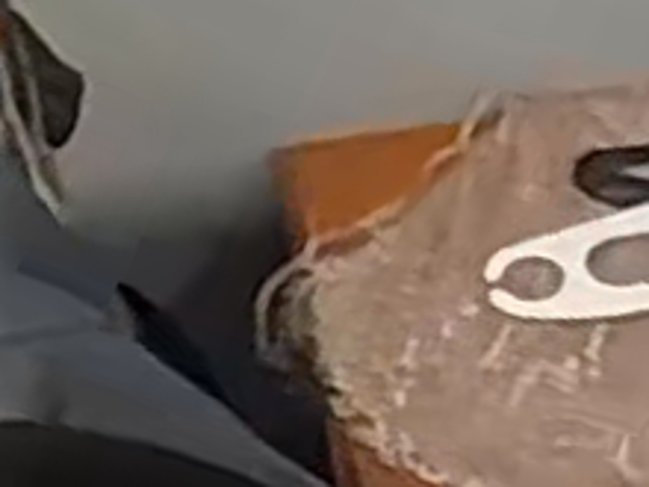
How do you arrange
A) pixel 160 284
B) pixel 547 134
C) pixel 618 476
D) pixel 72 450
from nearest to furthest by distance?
pixel 72 450 → pixel 618 476 → pixel 547 134 → pixel 160 284

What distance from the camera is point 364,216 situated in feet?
3.72

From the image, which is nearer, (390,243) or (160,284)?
(390,243)

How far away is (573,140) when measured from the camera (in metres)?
1.17

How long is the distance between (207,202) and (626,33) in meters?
0.31

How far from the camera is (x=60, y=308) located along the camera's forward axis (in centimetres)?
59.5

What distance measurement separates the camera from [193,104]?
127.6 centimetres

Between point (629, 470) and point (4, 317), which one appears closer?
point (4, 317)

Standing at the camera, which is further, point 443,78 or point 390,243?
point 443,78

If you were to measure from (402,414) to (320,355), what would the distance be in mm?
64

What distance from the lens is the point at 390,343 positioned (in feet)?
3.54

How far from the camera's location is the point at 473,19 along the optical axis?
4.046 feet

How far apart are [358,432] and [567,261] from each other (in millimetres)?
158

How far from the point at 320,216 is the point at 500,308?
0.456ft

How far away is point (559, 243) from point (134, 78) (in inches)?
12.41

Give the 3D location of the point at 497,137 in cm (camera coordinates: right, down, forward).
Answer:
(10.4, -6.4, 116.4)

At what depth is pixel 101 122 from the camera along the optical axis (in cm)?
128.9

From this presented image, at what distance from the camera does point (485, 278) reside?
1.11m

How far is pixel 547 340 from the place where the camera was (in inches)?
42.85

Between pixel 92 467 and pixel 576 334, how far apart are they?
0.57 metres

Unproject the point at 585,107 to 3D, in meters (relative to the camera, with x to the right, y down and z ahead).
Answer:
(0.158, -0.082, 1.170)

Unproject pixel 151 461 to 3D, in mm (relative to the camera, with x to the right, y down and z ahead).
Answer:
(-50, 63, 571)

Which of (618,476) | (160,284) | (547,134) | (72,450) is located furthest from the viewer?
(160,284)
